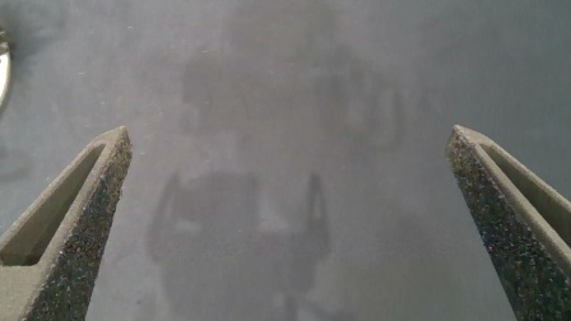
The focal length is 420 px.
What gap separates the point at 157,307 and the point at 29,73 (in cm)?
19.0

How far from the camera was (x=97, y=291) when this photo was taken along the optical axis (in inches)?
11.02

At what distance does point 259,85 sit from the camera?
306mm

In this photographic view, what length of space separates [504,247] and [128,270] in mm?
251

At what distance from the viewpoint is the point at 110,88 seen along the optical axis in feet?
0.944

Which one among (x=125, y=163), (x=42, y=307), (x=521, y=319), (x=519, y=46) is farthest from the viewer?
(x=519, y=46)

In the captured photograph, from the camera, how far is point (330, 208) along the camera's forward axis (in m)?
0.311

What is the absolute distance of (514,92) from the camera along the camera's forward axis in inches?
13.41

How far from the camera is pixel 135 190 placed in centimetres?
28.8

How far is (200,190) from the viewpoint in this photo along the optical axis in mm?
295

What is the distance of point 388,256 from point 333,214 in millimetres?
52

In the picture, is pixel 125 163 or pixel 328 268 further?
pixel 328 268

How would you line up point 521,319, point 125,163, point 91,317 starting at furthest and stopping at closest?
point 91,317 → point 125,163 → point 521,319

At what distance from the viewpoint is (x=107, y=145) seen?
0.107 meters

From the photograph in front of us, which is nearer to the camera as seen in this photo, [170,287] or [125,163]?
[125,163]

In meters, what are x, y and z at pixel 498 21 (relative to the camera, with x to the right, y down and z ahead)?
(0.168, -0.111, 0.341)

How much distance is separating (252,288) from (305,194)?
7.8 centimetres

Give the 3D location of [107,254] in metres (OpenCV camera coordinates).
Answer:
(-0.126, 0.066, 0.282)

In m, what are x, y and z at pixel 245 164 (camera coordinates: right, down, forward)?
(-0.030, 0.003, 0.302)

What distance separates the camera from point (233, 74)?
0.303 meters

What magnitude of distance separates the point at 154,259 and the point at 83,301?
20.7 centimetres

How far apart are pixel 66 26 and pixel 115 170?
0.762 ft

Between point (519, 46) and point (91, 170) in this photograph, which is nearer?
point (91, 170)
